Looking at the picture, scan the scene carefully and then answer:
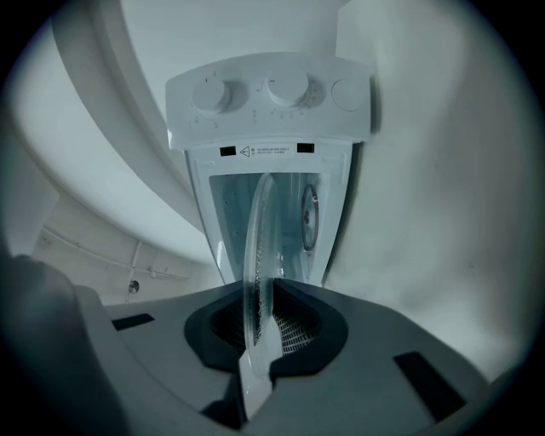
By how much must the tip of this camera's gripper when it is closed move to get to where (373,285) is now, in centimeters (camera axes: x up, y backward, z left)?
(-3.2, -1.9, -13.2)

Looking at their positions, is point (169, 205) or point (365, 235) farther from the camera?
point (169, 205)

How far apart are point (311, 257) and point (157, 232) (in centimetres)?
142.9

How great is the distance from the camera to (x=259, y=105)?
10.6 cm

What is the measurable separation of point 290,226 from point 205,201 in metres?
0.370

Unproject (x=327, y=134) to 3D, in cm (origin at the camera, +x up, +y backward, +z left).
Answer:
(9.1, -12.1, -6.0)

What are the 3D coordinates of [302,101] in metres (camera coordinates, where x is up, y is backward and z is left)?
(0.114, -0.100, -0.029)

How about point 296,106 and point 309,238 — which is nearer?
point 296,106

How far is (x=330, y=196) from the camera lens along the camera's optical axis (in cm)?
18.3

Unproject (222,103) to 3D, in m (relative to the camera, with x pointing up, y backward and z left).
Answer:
(0.115, -0.099, 0.051)

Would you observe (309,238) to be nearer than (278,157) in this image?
No

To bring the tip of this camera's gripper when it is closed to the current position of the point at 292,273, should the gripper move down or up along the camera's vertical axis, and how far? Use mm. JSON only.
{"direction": "down", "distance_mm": 113}

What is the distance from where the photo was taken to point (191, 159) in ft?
0.535

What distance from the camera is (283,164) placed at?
0.167 metres

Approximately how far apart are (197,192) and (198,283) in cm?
343.4

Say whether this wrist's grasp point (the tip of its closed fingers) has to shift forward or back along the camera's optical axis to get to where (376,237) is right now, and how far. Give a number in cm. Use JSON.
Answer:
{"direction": "forward", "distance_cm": 2.5}

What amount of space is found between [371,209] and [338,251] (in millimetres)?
123

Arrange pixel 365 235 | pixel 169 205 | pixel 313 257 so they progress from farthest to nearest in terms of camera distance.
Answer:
pixel 169 205
pixel 313 257
pixel 365 235

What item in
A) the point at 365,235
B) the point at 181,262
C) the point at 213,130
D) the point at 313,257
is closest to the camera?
the point at 213,130

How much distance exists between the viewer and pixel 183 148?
5.61 inches

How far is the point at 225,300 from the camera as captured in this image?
0.228ft

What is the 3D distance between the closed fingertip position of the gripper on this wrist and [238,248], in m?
0.216

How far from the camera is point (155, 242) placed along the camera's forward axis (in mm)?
1414

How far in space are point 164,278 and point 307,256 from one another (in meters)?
3.210

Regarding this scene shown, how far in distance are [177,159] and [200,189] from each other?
1.764 ft

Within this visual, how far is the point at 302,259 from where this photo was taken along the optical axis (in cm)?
37.2

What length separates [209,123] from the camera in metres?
0.120
